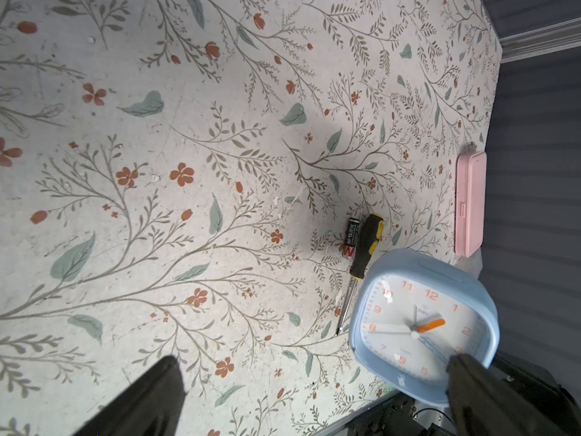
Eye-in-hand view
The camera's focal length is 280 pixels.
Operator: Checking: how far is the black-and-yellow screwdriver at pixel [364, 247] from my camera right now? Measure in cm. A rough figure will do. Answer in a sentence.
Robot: It's about 34cm away.
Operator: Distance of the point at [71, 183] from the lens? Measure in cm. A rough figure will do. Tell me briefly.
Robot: 18cm from the camera.
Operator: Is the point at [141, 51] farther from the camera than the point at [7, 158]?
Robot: Yes.
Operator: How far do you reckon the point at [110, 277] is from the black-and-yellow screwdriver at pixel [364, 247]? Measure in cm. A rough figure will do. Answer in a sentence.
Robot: I get 26cm.
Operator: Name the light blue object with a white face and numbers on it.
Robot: It is a clock.
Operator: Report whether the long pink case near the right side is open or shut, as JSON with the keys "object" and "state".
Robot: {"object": "pink case", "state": "shut"}
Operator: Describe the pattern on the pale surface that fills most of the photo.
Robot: It has a botanical pattern of thin branching stems, grey-green leaves and small reddish-orange flowers.
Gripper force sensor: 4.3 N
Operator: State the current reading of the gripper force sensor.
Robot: The gripper force sensor reads 4.3 N.
